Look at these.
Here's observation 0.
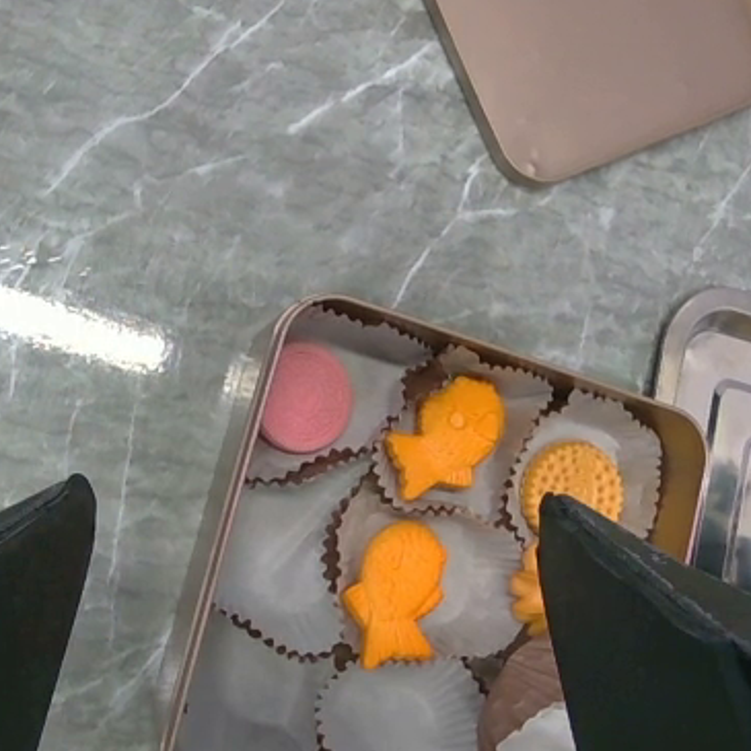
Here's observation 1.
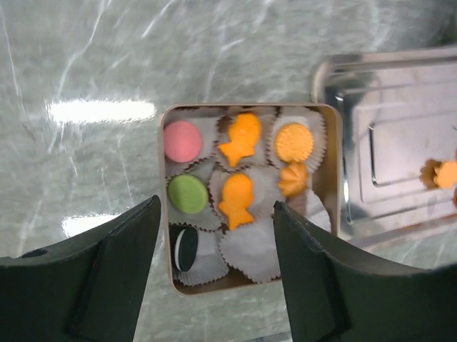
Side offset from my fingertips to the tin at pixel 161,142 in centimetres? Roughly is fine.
Approximately 6 centimeters left.

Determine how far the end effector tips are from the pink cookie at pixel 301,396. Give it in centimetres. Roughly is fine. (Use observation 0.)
17 centimeters in a straight line.

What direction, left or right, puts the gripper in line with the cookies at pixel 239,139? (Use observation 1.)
My answer: right.

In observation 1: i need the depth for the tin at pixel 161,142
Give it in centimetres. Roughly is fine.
The tin at pixel 161,142 sits about 25 centimeters away.

